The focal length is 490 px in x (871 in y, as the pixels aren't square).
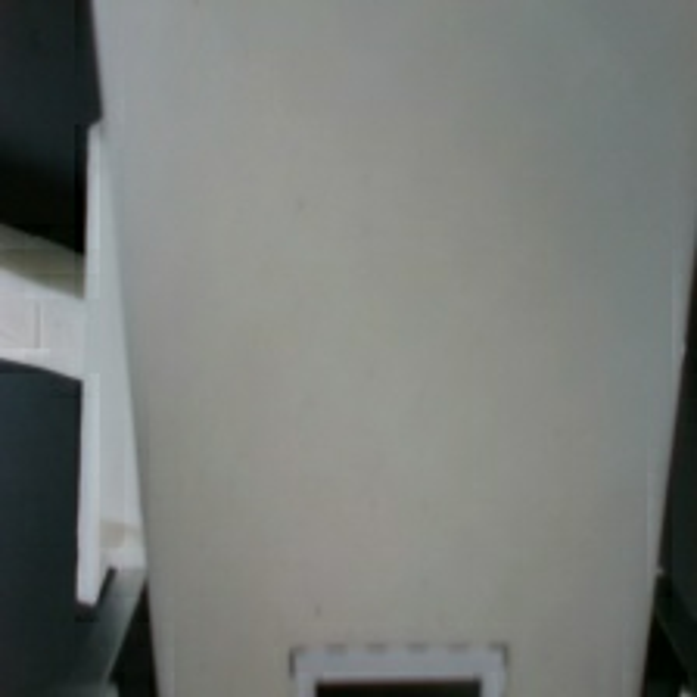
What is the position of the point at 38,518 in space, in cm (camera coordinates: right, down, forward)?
(-15.6, 4.9, 24.5)

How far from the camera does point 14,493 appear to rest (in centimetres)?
24.0

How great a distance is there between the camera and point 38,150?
0.704 ft

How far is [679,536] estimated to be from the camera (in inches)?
10.69

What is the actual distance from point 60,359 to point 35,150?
0.179 feet

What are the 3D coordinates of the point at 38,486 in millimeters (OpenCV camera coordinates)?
(-154, 40, 241)

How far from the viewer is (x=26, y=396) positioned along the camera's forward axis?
23.1 cm

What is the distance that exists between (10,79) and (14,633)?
0.521ft

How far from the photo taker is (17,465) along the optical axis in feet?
0.780

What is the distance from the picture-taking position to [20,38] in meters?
0.205

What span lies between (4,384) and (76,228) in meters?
0.055

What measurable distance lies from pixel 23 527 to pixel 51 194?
0.097m

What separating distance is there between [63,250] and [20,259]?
1.7cm

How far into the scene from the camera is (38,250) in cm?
21.3

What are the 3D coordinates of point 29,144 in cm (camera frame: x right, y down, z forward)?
(-14.1, -4.8, 21.4)

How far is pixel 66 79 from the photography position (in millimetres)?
210

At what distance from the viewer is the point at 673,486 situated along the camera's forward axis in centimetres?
26.5

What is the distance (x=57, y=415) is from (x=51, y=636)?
73mm
